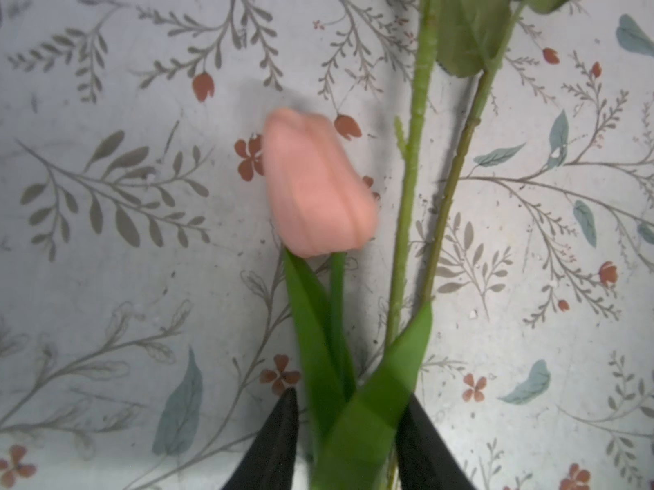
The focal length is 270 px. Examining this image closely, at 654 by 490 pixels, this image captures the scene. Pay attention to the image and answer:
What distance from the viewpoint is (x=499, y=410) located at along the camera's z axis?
0.117 meters

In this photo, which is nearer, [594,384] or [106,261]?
[106,261]

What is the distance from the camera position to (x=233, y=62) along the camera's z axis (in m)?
0.110

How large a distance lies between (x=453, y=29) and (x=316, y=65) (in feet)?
0.194

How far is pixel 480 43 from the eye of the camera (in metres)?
0.110

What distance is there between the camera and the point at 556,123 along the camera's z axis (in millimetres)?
127

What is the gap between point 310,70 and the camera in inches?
4.45

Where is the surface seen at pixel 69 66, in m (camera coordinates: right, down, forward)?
(-0.090, -0.059, 0.103)

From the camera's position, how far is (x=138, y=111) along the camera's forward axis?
0.105 m

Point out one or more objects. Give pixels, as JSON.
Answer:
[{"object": "tulip", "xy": [316, 183]}]

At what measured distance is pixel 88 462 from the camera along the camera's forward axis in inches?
3.87

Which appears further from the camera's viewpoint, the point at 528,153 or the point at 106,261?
the point at 528,153

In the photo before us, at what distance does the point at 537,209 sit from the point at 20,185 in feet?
0.669

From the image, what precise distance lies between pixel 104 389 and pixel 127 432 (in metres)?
0.016

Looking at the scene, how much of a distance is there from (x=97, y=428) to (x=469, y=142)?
6.91 inches

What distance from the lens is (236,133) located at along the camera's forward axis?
109 millimetres

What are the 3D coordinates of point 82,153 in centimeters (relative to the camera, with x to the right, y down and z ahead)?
(-8.5, -3.0, 10.2)
